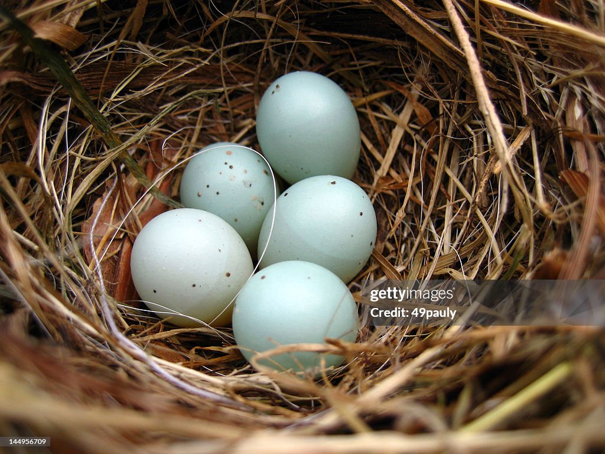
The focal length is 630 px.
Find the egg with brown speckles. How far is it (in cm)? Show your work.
Location: (321, 226)
Edges: (260, 230), (376, 222)
Span in pixels = √((376 - 260)² + (230 - 222)²) = 116 px
Real span ≈ 1.8 cm
Distance = focal length × real span / span in pixels = 630 × 1.8 / 116 = 9.8 cm
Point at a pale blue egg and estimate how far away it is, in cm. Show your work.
Location: (295, 315)
Edges: (233, 318), (356, 311)
Span in pixels = √((356 - 233)² + (318 - 311)²) = 123 px
Real span ≈ 1.7 cm
Distance = focal length × real span / span in pixels = 630 × 1.7 / 123 = 8.7 cm
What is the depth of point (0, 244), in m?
0.082
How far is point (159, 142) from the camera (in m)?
0.114
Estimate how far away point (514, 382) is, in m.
0.070
